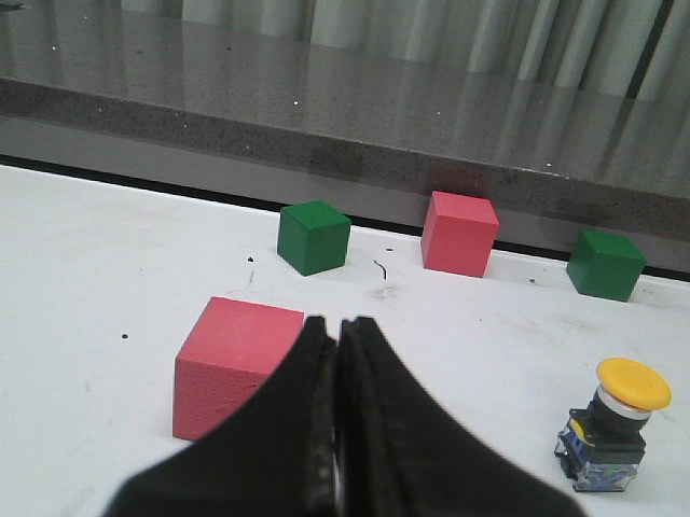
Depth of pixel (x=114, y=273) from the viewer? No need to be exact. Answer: Close to 44 centimeters.
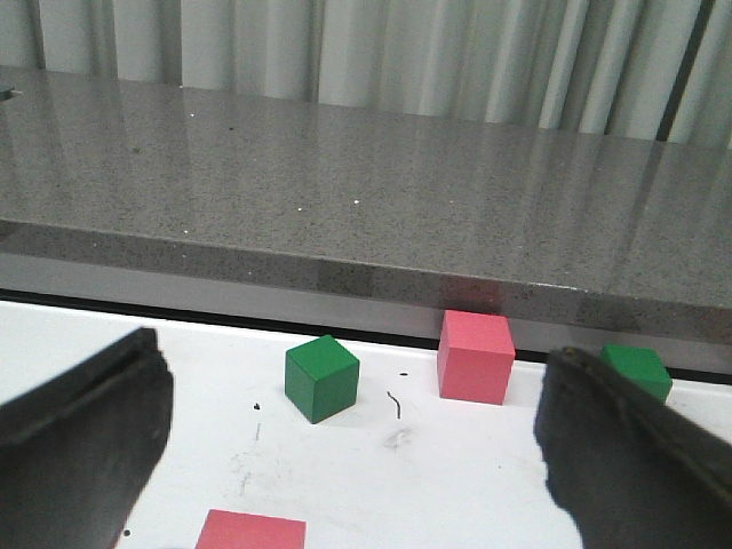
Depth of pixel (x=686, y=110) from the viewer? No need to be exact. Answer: Close to 110 centimeters.
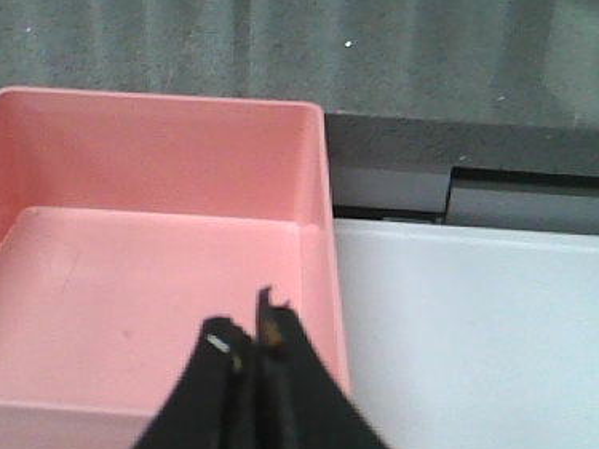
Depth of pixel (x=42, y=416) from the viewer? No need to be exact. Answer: Close to 30 centimeters.
